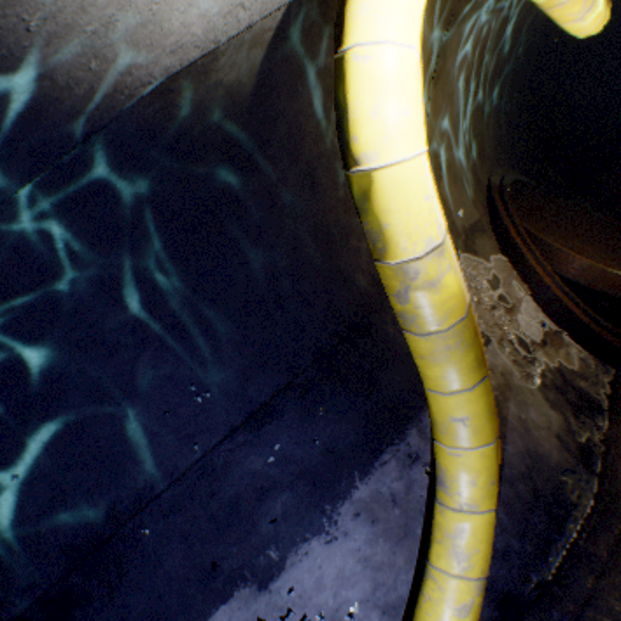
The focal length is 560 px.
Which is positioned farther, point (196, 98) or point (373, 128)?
point (196, 98)

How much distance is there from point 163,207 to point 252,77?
3.04 feet

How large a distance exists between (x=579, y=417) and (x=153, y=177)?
15.5 feet

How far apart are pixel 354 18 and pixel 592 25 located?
404cm

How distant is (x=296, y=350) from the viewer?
4.27 meters

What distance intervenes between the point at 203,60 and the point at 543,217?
20.1 ft

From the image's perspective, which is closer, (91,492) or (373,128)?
(373,128)

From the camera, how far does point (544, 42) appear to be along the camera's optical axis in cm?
952

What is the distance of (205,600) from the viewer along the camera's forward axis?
3.99 metres

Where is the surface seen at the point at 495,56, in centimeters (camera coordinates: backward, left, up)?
(-724, -226, 310)

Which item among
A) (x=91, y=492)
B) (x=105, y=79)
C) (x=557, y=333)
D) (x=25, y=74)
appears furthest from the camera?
(x=557, y=333)

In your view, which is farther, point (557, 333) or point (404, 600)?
point (557, 333)

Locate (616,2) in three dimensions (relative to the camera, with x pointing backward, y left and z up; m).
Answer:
(-11.08, -5.65, 5.68)

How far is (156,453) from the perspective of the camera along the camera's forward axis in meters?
4.01

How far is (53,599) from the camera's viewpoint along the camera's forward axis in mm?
3775

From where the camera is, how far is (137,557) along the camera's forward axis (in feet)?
12.9

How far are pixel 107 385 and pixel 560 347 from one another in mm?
4965

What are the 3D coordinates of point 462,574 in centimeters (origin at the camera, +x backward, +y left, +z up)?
(-364, -100, -176)

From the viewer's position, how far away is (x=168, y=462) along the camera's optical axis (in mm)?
4042

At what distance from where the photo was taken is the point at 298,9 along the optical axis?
11.0 feet

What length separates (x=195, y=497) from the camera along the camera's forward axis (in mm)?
4086

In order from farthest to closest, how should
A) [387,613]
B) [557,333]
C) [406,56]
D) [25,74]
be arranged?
[557,333] → [387,613] → [406,56] → [25,74]

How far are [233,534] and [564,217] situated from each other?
6427 millimetres
